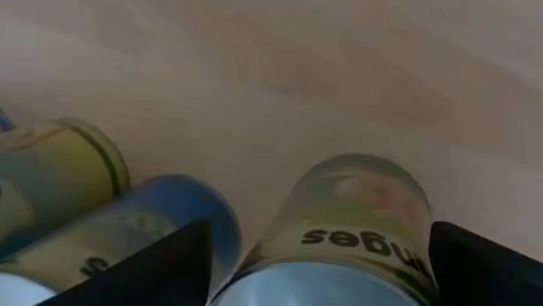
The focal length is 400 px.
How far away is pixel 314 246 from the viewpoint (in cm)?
9.6

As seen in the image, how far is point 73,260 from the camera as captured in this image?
12.3 centimetres

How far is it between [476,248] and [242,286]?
0.054 m

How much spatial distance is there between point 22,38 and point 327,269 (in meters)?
0.202

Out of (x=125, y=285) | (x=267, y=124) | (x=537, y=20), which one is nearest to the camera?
(x=125, y=285)

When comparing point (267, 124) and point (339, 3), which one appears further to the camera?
point (267, 124)

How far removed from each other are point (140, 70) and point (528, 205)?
18.5 cm

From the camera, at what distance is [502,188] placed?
16.1 centimetres

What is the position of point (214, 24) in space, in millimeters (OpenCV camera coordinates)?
(-25, -57, 181)

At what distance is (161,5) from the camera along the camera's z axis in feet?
0.610

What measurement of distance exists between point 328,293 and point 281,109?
0.105 metres

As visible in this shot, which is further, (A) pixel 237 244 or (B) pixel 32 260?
(A) pixel 237 244

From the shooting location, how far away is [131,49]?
7.67 inches

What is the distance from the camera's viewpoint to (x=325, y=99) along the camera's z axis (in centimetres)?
17.4

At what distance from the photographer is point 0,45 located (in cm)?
21.5

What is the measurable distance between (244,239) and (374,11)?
0.121m

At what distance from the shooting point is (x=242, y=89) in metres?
0.184

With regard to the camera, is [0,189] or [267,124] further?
[267,124]

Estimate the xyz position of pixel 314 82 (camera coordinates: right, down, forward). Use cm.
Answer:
(1.9, -3.1, 17.4)

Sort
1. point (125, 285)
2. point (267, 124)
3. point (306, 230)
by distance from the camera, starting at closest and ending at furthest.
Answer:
point (125, 285) < point (306, 230) < point (267, 124)

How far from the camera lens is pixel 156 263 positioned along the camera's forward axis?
0.076 meters

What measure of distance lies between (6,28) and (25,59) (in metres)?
0.017

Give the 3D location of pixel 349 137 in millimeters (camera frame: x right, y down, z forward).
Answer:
(35, -7, 175)
